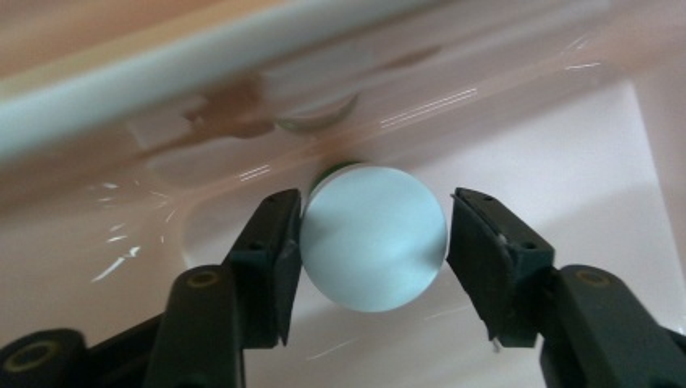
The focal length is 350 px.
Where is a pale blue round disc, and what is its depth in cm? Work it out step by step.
Location: (372, 243)
Endpoints: (300, 238), (447, 238)
Apparent size = 447 - 300 = 147 px
Actual size ≈ 3.8 cm
Distance = focal length × actual size / apparent size = 350 × 3.8 / 147 = 9.0 cm
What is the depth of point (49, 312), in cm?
14.8
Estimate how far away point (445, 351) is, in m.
0.159
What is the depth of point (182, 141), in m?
0.137
